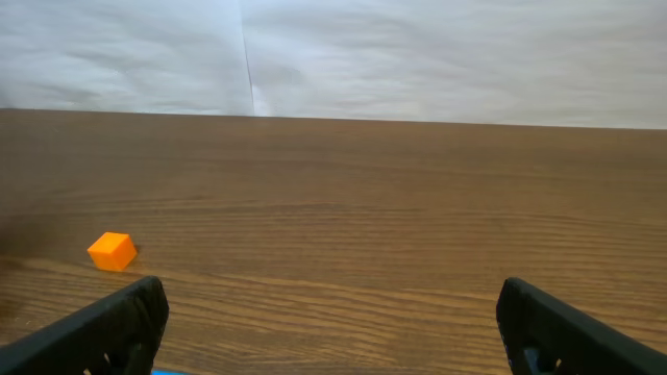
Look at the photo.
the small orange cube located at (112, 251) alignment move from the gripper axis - 21 centimeters left and 13 centimeters down
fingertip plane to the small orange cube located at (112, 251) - 18 centimeters
